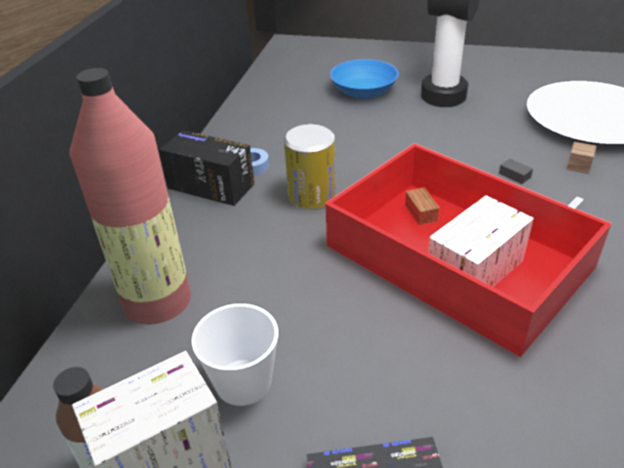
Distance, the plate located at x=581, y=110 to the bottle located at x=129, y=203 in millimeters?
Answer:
~864 millimetres
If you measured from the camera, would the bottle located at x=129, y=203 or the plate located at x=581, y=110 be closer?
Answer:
the bottle
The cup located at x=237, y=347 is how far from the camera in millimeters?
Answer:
~688 millimetres
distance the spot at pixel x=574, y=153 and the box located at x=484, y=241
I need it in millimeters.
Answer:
~333 millimetres
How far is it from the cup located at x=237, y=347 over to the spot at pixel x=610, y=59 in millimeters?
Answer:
~1066 millimetres
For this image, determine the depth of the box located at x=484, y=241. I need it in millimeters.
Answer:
~732 millimetres
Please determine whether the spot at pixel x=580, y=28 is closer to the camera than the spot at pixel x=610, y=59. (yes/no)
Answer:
no
